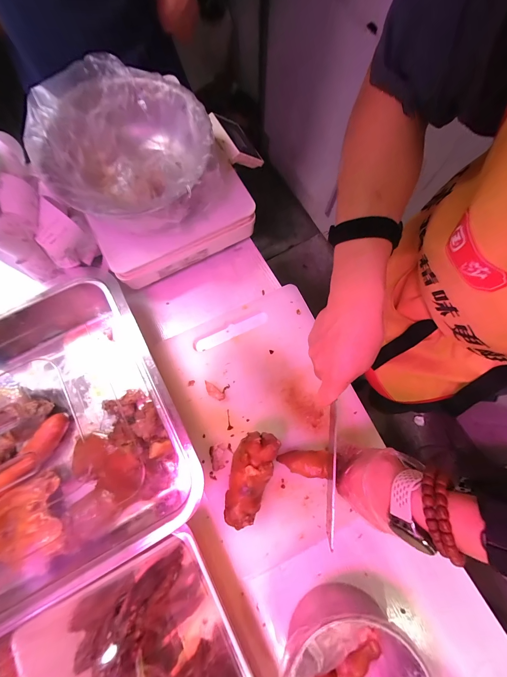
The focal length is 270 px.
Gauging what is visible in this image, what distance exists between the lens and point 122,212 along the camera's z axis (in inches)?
13.89

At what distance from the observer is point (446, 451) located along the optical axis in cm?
117.3

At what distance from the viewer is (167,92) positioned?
0.410m

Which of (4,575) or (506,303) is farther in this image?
(4,575)

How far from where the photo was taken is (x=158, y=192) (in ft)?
1.513

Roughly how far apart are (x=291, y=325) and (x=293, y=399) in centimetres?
13.4

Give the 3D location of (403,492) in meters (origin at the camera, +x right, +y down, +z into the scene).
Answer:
(0.155, 0.159, 0.278)

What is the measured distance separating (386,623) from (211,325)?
1.561 ft

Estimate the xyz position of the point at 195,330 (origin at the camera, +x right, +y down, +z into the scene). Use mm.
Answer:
(-108, -15, 502)

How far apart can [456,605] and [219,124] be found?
89.5cm

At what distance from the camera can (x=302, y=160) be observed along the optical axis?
135.7 cm

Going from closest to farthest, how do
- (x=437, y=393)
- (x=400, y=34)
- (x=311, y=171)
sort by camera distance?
(x=400, y=34), (x=437, y=393), (x=311, y=171)

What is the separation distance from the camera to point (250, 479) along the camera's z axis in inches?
15.11

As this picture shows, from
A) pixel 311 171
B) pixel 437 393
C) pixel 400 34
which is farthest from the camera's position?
pixel 311 171

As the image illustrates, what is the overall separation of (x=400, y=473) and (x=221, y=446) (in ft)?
0.858

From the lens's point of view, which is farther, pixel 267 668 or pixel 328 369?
pixel 267 668

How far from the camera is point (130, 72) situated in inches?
15.81

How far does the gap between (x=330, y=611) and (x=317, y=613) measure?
2.0cm

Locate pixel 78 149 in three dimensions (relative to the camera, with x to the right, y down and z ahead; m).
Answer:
(-0.273, -0.294, 0.420)

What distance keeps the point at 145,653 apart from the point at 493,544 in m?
0.468

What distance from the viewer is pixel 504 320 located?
281 mm

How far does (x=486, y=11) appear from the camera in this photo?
189 mm

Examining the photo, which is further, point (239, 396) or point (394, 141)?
point (239, 396)
